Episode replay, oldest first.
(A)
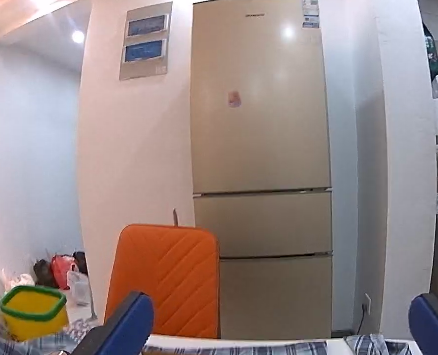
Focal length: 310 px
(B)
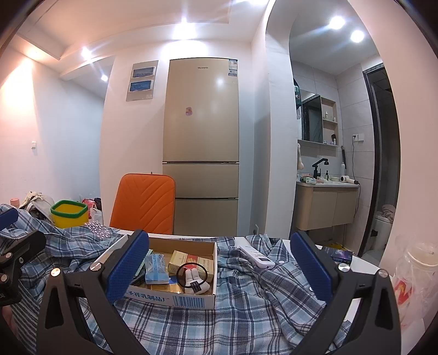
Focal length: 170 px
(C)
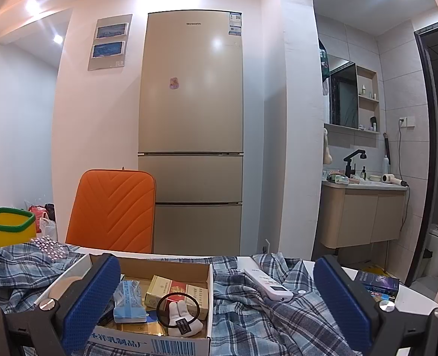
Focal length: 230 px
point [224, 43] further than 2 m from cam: no
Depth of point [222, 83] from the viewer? about 1.1 m
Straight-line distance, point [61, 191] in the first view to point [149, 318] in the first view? about 3.6 m
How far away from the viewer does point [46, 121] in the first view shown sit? about 3.0 m
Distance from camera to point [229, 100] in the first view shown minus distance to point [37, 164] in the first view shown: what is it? about -1.7 m
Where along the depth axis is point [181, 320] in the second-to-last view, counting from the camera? about 0.2 m
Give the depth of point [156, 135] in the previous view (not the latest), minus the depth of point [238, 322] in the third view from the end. 0.4 m
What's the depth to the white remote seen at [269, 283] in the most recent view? about 0.3 m
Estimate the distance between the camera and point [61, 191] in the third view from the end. about 3.2 m
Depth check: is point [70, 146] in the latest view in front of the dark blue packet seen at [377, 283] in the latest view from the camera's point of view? no
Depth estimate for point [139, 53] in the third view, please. about 1.5 m
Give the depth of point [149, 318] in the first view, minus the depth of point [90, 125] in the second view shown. -2.4 m
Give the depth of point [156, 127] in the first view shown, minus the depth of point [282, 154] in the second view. 0.5 m
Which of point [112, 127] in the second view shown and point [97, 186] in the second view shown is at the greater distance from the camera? point [97, 186] in the second view shown
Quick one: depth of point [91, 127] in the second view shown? about 2.5 m
